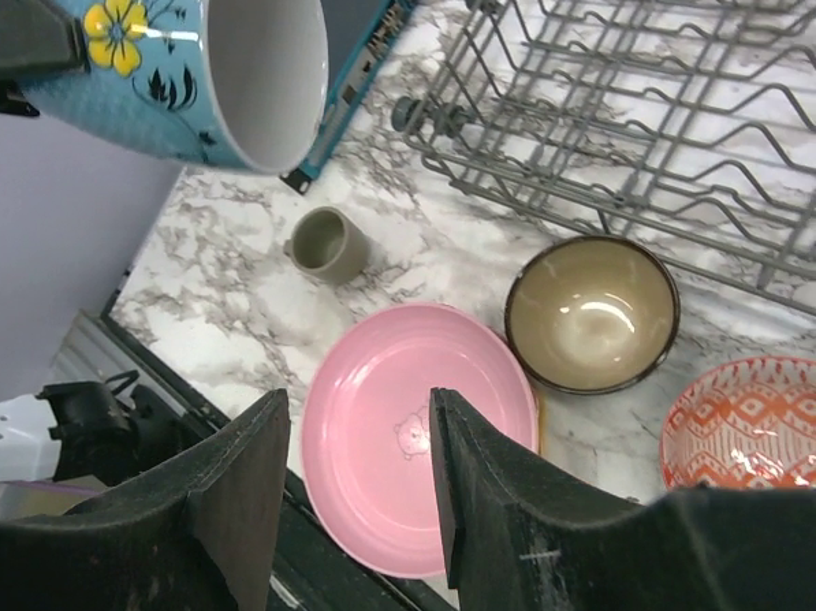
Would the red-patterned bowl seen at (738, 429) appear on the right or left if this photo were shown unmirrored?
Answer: Right.
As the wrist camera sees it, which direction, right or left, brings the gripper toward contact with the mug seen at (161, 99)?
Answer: Left.
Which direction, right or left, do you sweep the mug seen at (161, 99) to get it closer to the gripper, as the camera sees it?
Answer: Right.
